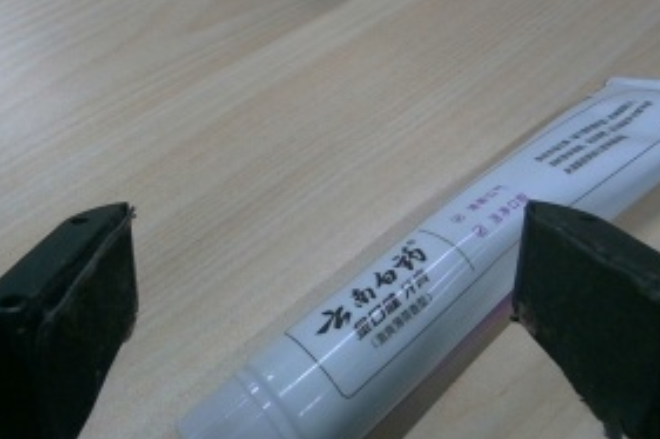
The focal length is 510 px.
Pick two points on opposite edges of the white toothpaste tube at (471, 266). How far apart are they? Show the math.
Real size ≈ 2.8 cm
Edges: (430, 217), (501, 301)
Size in pixels = sqrt((501 - 430)^2 + (301 - 217)^2) = 110 px
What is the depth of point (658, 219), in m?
0.160
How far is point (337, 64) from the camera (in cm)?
20.8
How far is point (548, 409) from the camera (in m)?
0.128
